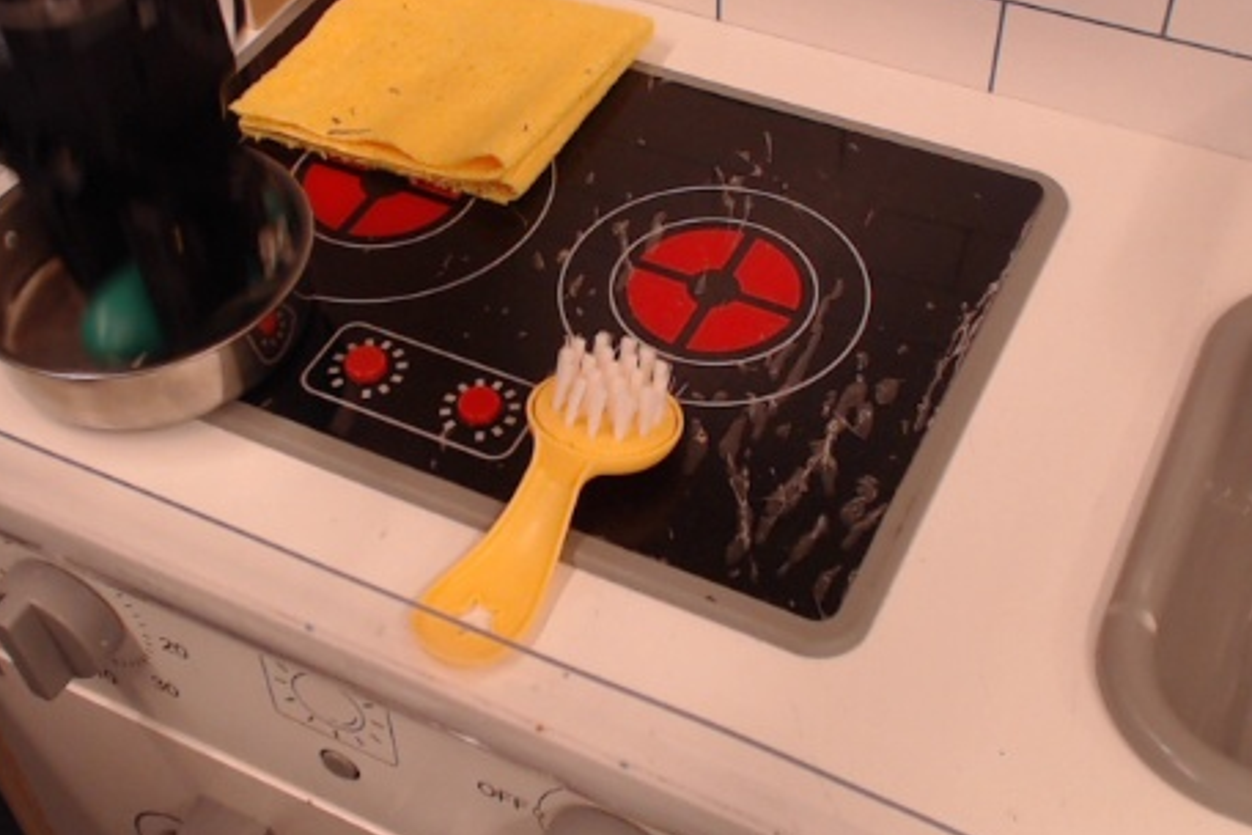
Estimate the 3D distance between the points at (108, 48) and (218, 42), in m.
0.038
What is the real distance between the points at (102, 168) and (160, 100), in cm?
3.1
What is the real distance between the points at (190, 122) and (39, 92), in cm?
3.7
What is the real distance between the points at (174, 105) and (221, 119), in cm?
1.5
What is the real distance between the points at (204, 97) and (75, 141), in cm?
3.4
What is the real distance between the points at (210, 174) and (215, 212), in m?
0.020
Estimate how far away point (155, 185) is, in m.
0.437
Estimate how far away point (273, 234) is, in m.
0.427
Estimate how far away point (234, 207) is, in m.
0.429
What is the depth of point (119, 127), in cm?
41.8
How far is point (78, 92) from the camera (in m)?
0.409
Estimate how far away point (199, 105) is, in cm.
43.1
